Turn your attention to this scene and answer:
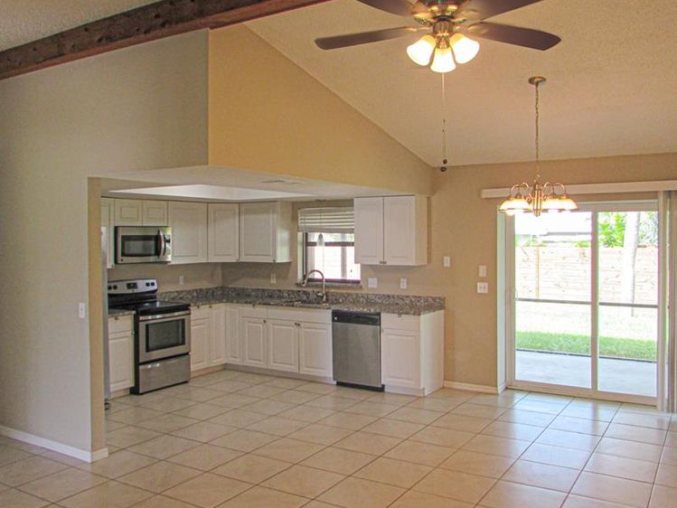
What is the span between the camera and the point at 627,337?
5.95 m

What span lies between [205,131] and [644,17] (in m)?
2.56

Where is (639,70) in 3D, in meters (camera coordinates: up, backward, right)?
(1.21, -3.98, 1.97)

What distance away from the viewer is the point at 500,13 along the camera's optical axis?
2168 millimetres

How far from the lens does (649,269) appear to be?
19.0ft

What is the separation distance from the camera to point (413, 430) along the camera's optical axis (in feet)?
16.8

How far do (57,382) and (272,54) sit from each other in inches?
114

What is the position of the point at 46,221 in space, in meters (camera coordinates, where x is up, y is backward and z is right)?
(0.24, -4.50, -2.19)

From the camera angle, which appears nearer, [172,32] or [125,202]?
[172,32]

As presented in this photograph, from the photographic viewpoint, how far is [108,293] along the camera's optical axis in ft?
20.3

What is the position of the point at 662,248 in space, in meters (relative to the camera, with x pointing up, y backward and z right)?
(0.06, -5.49, 2.90)

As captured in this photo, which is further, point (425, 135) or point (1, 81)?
point (425, 135)

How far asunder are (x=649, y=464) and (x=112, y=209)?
5.24 metres

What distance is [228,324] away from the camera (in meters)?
7.24

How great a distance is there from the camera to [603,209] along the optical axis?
5937 millimetres

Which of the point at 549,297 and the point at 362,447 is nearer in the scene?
the point at 362,447

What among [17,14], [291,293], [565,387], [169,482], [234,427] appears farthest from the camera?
[291,293]

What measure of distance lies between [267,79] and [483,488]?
3010 mm

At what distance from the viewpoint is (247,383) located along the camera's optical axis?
6.68 meters

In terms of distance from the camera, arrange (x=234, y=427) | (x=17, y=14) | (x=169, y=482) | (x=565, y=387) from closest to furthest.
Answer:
(x=17, y=14)
(x=169, y=482)
(x=234, y=427)
(x=565, y=387)

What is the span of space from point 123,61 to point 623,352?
17.0 ft

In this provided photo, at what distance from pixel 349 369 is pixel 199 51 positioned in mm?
3944

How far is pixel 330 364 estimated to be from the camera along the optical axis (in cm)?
659
